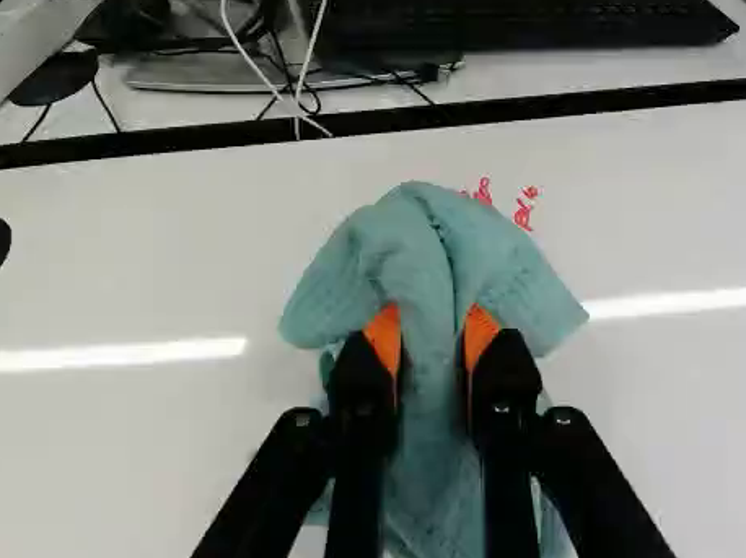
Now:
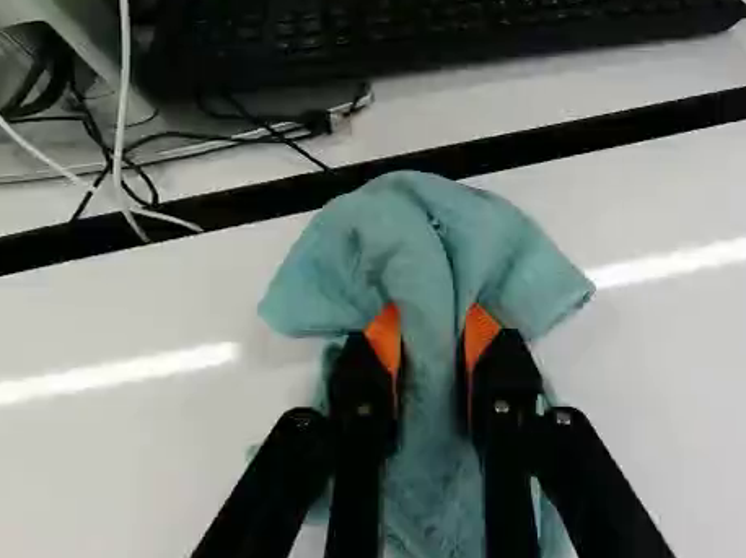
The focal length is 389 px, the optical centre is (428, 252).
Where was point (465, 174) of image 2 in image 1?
[524, 118]
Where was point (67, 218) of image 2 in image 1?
[254, 117]
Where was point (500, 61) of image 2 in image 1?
[554, 49]
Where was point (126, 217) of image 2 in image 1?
[295, 120]
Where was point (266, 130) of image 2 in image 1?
[393, 75]
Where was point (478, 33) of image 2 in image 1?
[542, 26]
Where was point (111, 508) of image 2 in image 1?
[295, 275]
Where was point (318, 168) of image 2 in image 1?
[426, 103]
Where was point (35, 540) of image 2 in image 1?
[244, 289]
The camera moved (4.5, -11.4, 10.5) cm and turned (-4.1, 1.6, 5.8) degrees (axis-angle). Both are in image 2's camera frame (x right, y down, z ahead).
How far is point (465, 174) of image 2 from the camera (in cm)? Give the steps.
In image 1: (524, 118)
Lens distortion: small
With the camera's turn undone = (524, 118) rotated by (4.1, -1.6, -5.8) degrees = (499, 78)
Shift in y = 78 - 174 = -96 px
Pixels from centre = 78 - 252 = -174 px
Depth = (focal length · move down - pixels from centre · move ahead) / shift = (389 · (-11.4) - (-174) · 10.5) / (-96) = (-4434.6 - (-1827)) / (-96) = -2607.6 / (-96) = 27.2 cm
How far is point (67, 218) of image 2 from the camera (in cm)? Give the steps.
In image 1: (254, 117)
Lens distortion: small
With the camera's turn undone = (254, 117) rotated by (4.1, -1.6, -5.8) degrees = (221, 103)
Shift in x = 221 - 67 = 154 px
Pixels from centre = 221 - 428 = -207 px
Depth = (focal length · move right - pixels from centre · move ahead) / shift = (389 · 4.5 - (-207) · 10.5) / 154 = (1750.5 - (-2173.5)) / 154 = 3924 / 154 = 25.5 cm
